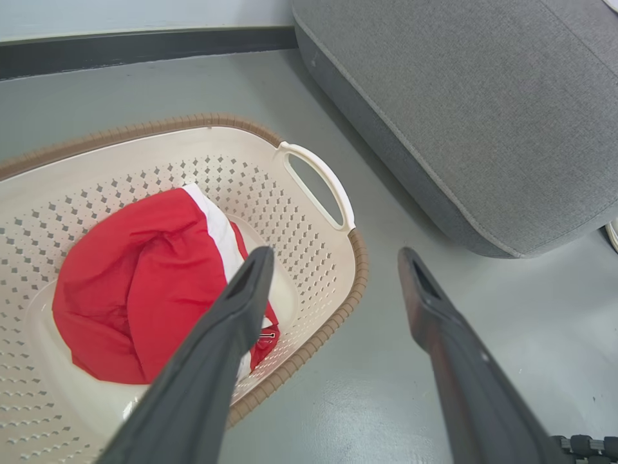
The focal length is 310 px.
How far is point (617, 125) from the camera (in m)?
0.291
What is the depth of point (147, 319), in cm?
29.0
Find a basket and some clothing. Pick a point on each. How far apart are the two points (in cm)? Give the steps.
Basket: at (31, 411), depth ≈ 21.0 cm
Clothing: at (152, 265), depth ≈ 30.3 cm
Offset in the image plane ≈ 10.8 cm
Depth offset = 30.3 − 21.0 = 9.3 cm
Total distance = √(offset in the image plane² + depth offset²) = √(10.8² + 9.3²) = 14.3 cm
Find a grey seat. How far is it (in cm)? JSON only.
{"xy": [518, 107], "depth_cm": 32.8}
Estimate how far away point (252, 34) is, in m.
0.542
